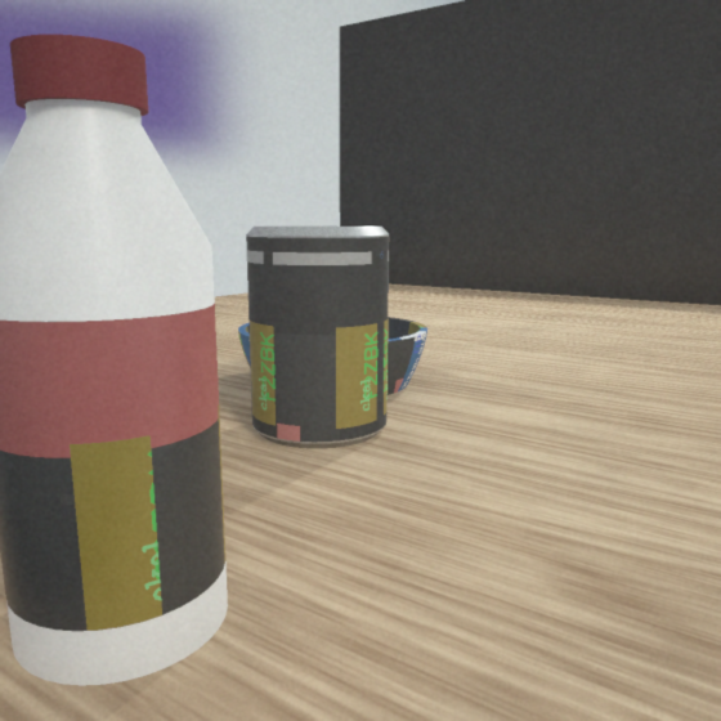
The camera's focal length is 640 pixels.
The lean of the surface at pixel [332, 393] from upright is 0°.
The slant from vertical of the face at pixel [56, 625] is 1°.
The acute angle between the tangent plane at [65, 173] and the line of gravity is 28°.
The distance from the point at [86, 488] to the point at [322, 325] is 17.3 cm.
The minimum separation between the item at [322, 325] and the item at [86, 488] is 11.4 cm.
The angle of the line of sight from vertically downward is 78°.
